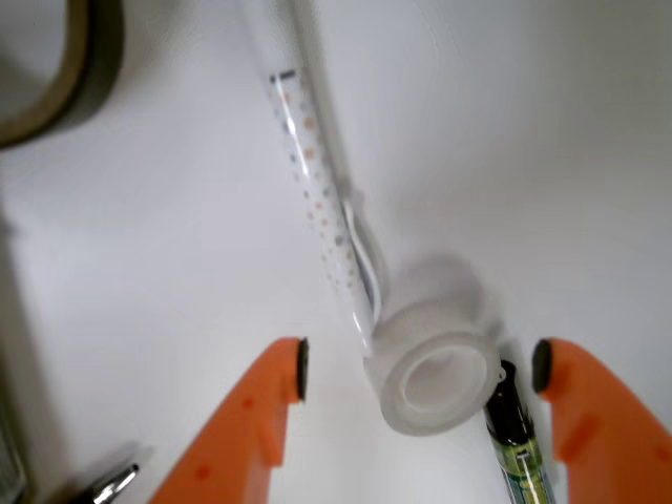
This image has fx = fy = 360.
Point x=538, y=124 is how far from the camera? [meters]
Point x=538, y=124 has a depth from the camera of 0.110 m.

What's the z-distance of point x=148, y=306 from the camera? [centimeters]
Point x=148, y=306 appears at a camera distance of 10.4 cm.

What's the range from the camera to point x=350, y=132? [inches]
The depth of point x=350, y=132 is 3.8 in.

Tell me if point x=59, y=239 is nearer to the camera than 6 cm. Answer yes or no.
no

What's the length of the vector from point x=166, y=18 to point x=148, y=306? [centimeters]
From point x=166, y=18 to point x=148, y=306 it is 7.3 cm.

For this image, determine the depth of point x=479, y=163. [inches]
From where the picture was taken, point x=479, y=163 is about 4.4 in away.

